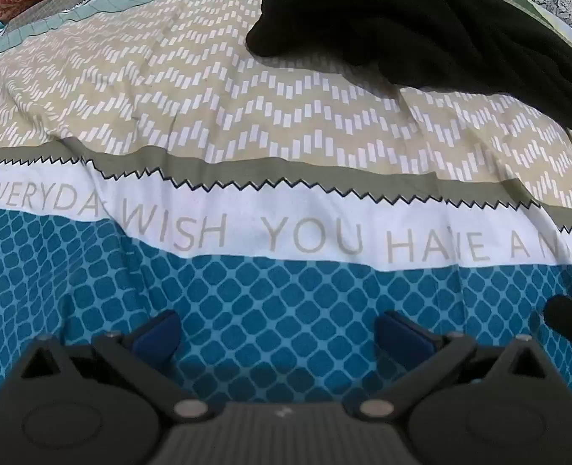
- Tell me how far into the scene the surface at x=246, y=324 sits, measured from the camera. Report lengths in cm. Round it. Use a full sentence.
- Looking through the camera, the surface at x=246, y=324 is about 13 centimetres away.
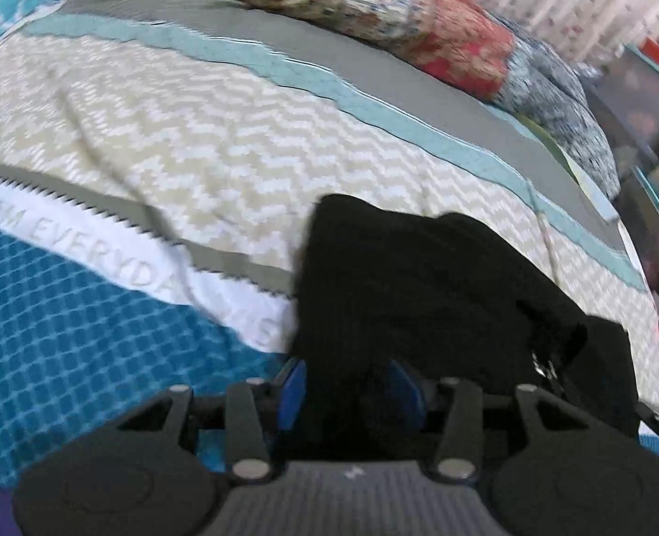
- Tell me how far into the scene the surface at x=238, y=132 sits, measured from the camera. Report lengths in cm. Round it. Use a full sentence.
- Looking through the camera, the surface at x=238, y=132 is about 29 centimetres away.
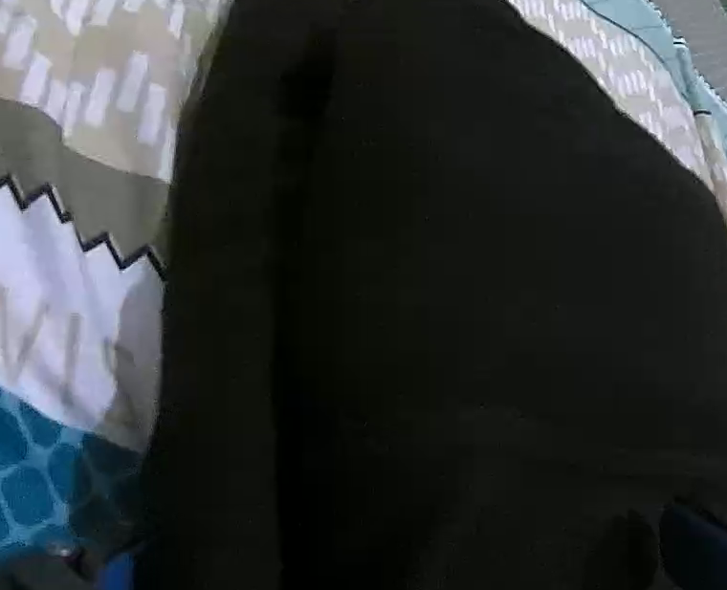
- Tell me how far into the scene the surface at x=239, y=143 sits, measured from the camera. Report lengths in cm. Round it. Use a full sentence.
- Looking through the camera, the surface at x=239, y=143 is about 15 centimetres away.
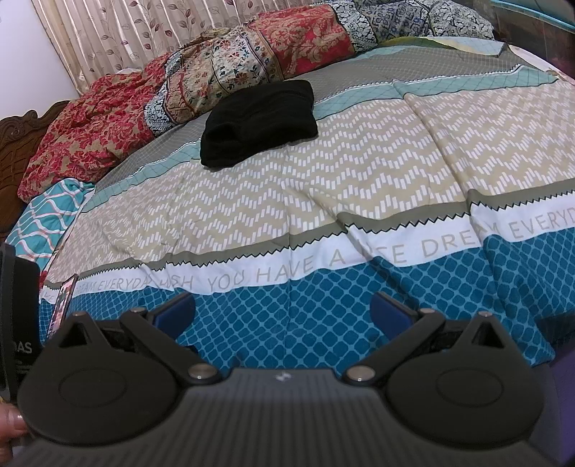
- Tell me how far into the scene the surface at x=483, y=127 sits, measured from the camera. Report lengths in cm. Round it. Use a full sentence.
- Looking through the camera, the surface at x=483, y=127 is about 27 centimetres away.
